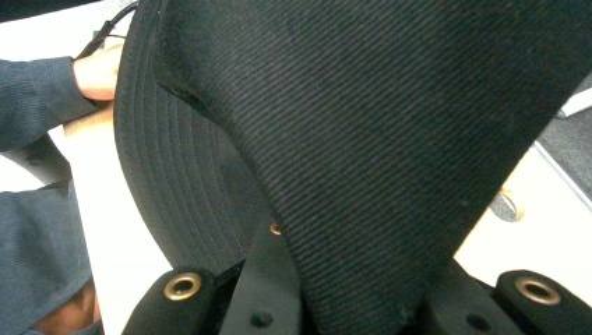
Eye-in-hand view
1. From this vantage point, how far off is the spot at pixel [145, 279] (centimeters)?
roughly 36.1cm
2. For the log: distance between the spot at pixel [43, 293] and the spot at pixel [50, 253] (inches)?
roughly 2.3in
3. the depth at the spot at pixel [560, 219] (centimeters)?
roughly 40.7cm
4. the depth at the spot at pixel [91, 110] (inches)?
roughly 17.2in
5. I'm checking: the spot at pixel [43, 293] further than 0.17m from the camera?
yes
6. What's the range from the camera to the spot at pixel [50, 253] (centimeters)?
roughly 38.9cm
